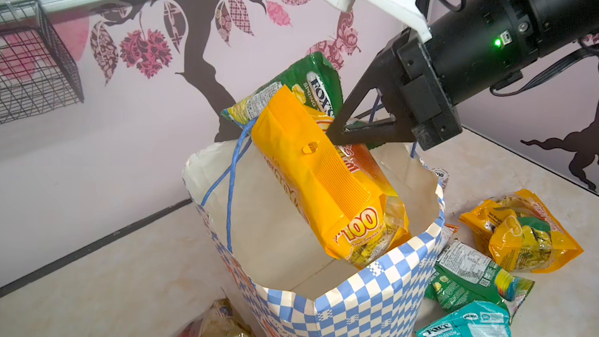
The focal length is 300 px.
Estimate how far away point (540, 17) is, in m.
0.171
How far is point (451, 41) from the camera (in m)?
0.192
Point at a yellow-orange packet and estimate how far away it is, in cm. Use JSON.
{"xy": [346, 199], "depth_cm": 22.0}
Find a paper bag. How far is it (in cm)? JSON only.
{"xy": [333, 314], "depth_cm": 24.2}
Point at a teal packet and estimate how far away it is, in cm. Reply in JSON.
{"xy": [479, 321], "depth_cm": 44.3}
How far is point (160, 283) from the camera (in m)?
0.569
